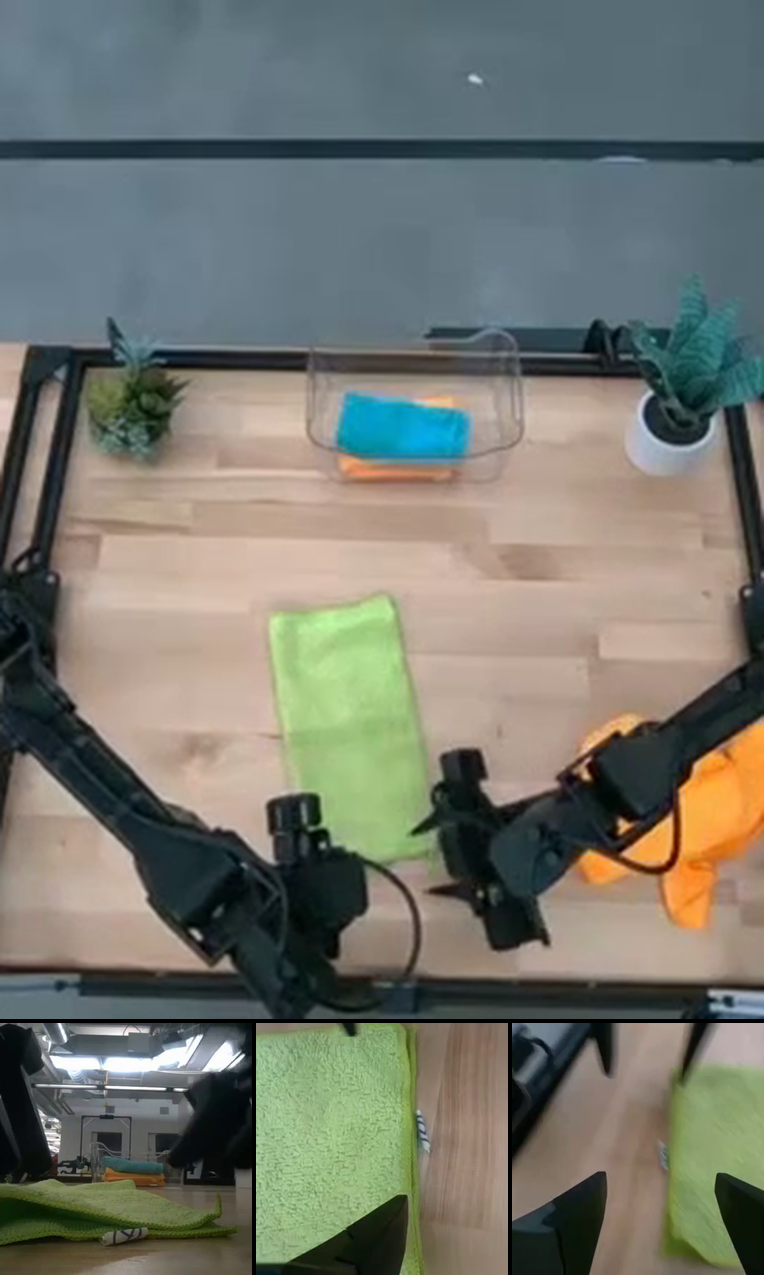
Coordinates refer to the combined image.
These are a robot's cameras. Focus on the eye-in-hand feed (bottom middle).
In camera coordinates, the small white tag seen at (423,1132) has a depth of 14.8 cm.
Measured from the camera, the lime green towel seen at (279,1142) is 16.4 cm away.
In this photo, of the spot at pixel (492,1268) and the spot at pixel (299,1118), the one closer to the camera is the spot at pixel (492,1268).
